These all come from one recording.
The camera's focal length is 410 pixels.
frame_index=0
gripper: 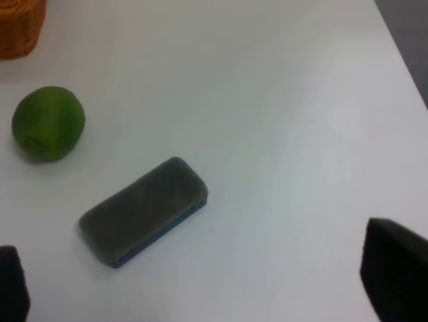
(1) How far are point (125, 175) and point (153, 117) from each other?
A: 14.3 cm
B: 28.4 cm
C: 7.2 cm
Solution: C: 7.2 cm
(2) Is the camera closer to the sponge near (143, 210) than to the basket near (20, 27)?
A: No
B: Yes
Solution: B: Yes
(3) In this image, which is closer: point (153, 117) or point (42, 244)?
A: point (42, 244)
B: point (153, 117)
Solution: A: point (42, 244)
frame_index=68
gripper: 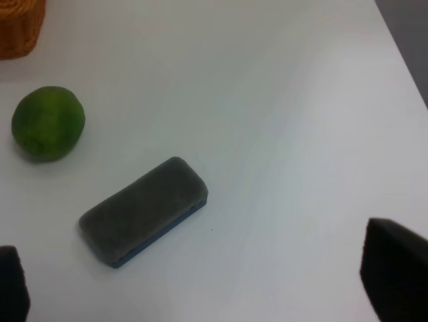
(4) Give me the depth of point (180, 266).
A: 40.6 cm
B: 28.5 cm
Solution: B: 28.5 cm
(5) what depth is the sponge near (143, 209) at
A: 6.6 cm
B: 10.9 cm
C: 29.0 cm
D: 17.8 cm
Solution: C: 29.0 cm
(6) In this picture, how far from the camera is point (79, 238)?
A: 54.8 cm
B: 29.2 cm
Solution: B: 29.2 cm
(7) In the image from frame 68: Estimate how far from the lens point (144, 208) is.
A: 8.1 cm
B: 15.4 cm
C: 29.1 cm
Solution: C: 29.1 cm
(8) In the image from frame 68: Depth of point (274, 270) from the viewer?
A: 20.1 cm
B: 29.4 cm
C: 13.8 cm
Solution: B: 29.4 cm
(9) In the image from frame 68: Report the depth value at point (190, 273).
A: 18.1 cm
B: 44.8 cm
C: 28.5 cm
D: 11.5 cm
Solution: C: 28.5 cm
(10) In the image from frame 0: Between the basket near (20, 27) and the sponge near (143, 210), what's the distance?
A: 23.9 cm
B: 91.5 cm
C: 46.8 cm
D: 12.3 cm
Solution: A: 23.9 cm
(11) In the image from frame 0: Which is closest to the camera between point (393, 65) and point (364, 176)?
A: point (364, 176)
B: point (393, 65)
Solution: A: point (364, 176)
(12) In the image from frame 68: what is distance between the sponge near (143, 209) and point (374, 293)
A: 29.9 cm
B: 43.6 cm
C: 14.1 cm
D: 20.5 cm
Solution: D: 20.5 cm
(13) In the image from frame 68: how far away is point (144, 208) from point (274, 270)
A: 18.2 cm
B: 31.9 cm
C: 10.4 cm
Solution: C: 10.4 cm
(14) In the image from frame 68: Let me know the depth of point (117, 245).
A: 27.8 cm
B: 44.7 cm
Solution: A: 27.8 cm
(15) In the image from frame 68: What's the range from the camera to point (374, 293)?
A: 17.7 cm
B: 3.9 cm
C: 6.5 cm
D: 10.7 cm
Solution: D: 10.7 cm
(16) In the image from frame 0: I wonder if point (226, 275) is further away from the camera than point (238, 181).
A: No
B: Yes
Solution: A: No
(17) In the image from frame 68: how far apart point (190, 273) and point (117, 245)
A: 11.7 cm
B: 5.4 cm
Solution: B: 5.4 cm
